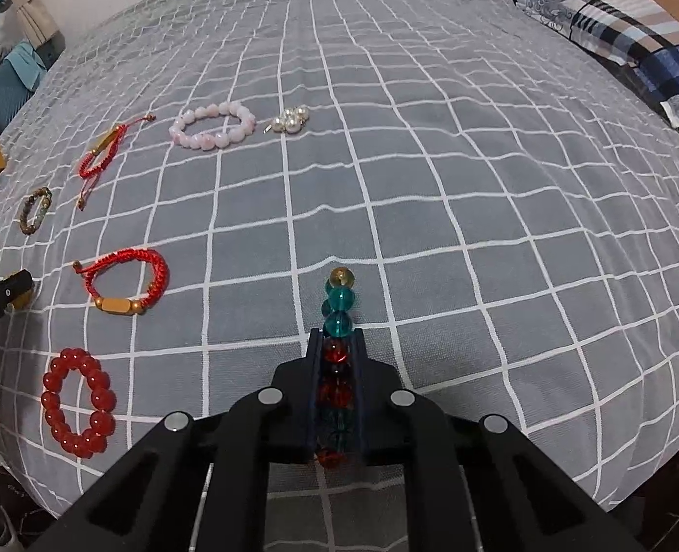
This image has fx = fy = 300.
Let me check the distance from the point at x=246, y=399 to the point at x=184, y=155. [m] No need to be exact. 0.21 meters.
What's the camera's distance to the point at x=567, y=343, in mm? 127 millimeters.
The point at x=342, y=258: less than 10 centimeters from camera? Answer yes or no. No.
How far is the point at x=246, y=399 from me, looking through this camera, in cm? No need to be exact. 7 centimeters.
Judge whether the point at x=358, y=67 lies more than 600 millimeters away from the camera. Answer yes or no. No.
